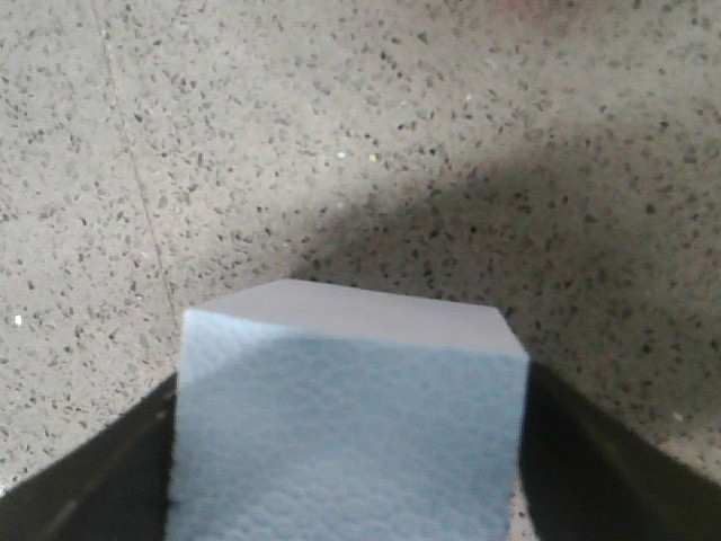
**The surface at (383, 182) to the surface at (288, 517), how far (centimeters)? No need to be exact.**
My estimate is 9 cm.

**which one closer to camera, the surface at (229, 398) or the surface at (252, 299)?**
The nearer one is the surface at (229, 398).

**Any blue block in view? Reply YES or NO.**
YES.

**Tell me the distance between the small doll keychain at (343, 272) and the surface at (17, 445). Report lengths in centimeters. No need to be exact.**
I don't see a small doll keychain.

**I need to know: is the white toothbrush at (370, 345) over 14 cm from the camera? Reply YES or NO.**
I don't see any white toothbrush in this image.

